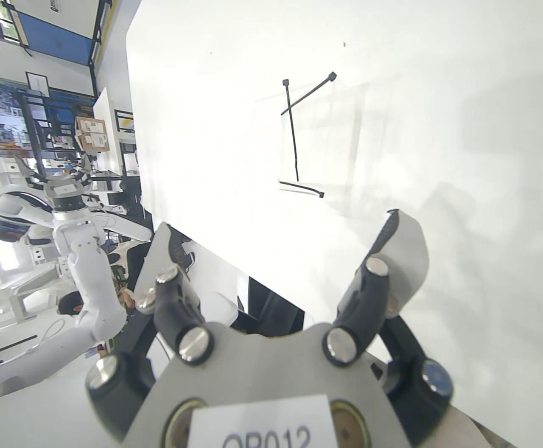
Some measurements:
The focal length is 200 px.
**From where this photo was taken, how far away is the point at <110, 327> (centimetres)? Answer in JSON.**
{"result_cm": 62.2}

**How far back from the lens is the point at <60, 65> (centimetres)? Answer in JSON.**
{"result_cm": 337.2}

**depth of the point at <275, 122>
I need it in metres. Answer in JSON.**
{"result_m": 0.242}

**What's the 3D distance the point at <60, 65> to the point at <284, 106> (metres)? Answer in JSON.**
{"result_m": 5.635}

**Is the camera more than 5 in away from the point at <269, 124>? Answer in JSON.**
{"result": true}

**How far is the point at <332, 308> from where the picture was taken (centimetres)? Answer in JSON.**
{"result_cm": 22.1}

